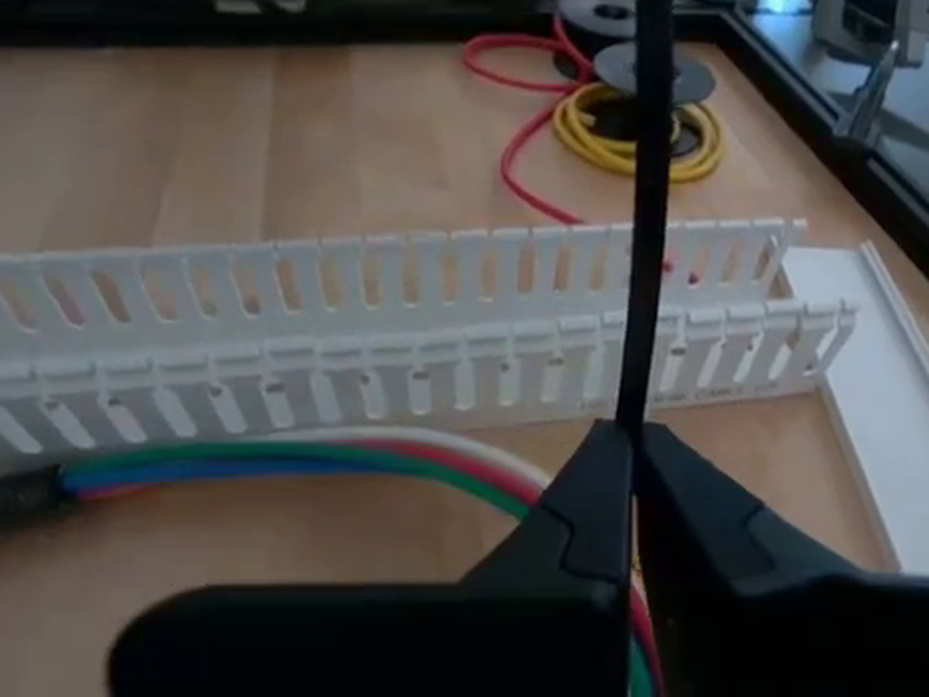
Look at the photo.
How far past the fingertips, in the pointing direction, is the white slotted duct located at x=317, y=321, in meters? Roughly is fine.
0.13 m.
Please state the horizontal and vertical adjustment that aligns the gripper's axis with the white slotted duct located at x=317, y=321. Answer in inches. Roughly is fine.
4 in to the left, 1 in down.
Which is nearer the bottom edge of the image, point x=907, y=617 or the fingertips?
Point x=907, y=617.
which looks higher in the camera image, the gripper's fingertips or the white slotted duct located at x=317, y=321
The white slotted duct located at x=317, y=321.
